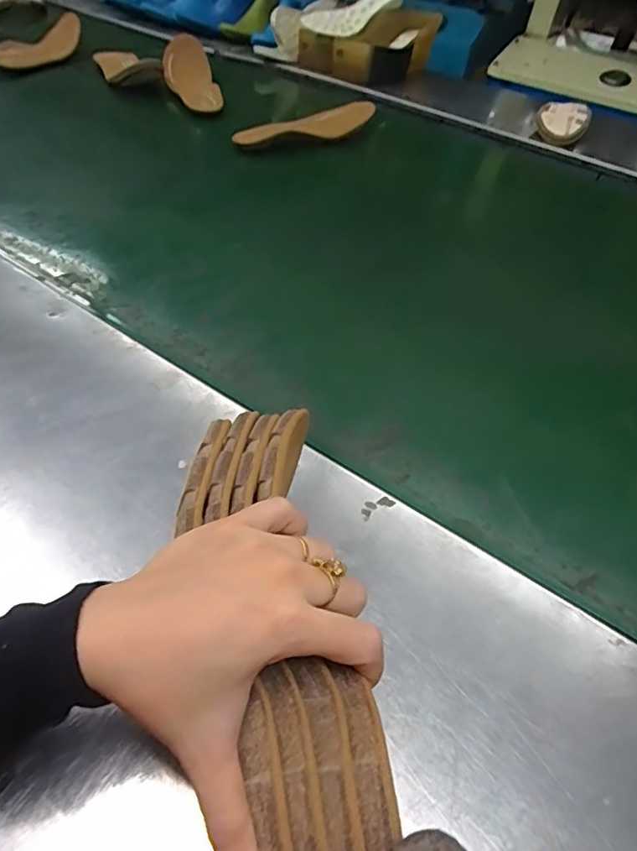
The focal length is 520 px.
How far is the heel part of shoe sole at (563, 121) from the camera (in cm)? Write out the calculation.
Edges: (535, 121), (591, 121)
Actual span ≈ 9.8 cm
Apparent span = 591 - 535 = 56 px
Distance from the camera = focal length · actual span / apparent span = 520 · 9.8 / 56 = 91.0 cm
